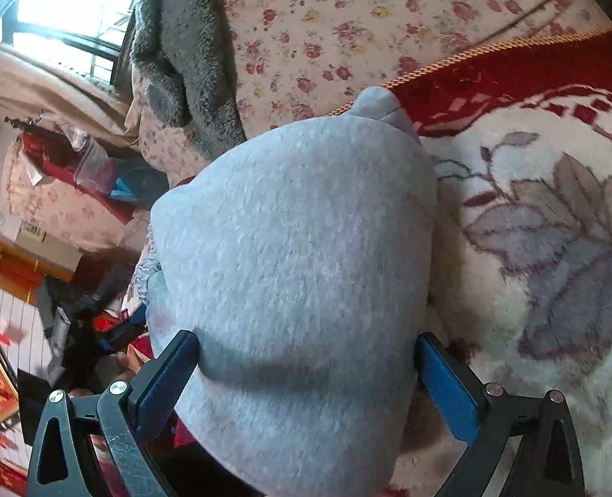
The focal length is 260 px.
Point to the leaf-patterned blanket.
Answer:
(562, 241)

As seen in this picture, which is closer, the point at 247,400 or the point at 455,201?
the point at 247,400

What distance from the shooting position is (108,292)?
169 millimetres

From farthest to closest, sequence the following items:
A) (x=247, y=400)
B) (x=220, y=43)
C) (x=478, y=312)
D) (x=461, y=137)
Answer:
(x=220, y=43) → (x=461, y=137) → (x=478, y=312) → (x=247, y=400)

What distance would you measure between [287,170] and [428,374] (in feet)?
0.359

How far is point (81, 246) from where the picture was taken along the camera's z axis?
3.935 ft

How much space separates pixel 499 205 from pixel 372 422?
0.145 meters

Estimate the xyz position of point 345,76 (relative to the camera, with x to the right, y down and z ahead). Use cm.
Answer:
(5.5, -24.0, 30.1)

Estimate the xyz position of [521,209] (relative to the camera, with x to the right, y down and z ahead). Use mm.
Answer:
(130, -25, 114)

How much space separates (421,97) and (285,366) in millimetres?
319

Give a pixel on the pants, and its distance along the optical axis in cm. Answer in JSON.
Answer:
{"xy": [291, 241], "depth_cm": 10.8}

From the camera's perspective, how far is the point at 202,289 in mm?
115

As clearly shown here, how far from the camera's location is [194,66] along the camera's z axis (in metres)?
0.369

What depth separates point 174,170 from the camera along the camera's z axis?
0.759 metres

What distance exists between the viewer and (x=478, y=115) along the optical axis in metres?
0.178

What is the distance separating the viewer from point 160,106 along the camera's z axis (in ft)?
1.529

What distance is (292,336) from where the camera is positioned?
0.311 ft

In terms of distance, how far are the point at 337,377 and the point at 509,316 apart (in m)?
0.094

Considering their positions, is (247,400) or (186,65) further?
(186,65)
